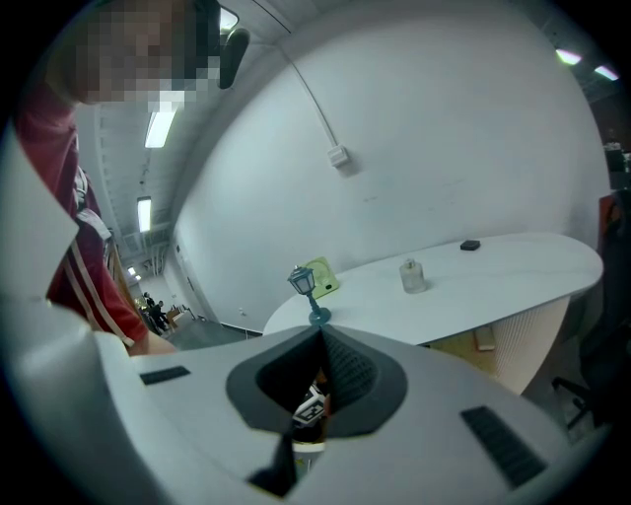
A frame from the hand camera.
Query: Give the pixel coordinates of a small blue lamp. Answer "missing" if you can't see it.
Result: (307, 288)
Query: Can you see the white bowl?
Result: Nope
